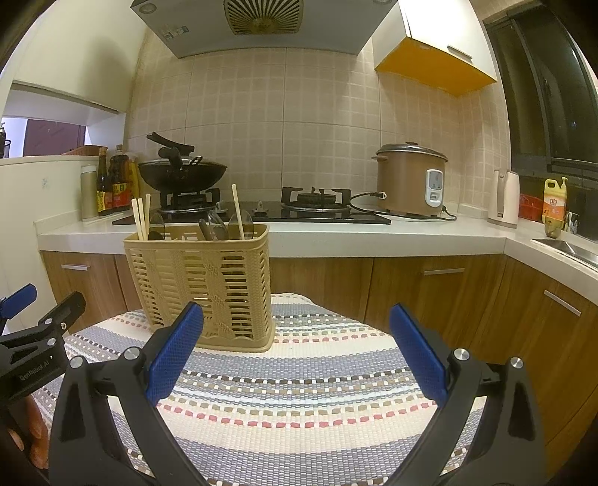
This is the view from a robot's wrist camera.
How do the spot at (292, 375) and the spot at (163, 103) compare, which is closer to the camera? The spot at (292, 375)
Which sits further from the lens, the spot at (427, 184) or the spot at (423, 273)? The spot at (427, 184)
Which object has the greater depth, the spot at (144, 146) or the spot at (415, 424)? The spot at (144, 146)
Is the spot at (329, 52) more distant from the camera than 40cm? Yes
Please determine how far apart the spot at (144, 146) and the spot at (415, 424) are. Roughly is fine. 127cm
